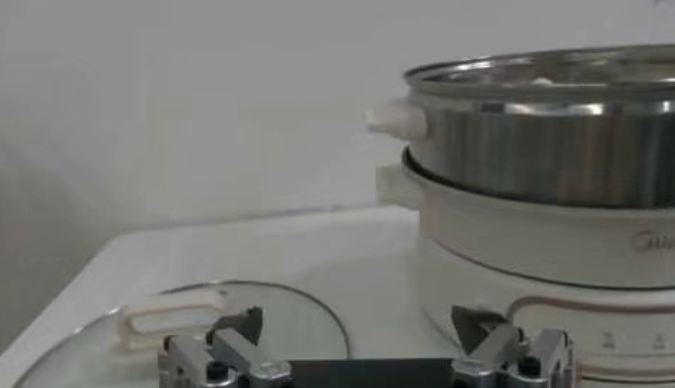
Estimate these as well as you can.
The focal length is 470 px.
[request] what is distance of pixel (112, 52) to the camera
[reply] Somewhere near 64.9 centimetres.
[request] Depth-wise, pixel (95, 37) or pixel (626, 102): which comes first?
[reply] It's pixel (626, 102).
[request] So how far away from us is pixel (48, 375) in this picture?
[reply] Pixel (48, 375) sits about 40.0 centimetres away.
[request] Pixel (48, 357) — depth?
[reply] About 42.5 centimetres.
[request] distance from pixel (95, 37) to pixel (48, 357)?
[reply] ~42.8 centimetres
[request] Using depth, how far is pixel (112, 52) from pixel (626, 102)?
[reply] They're about 62.5 centimetres apart.
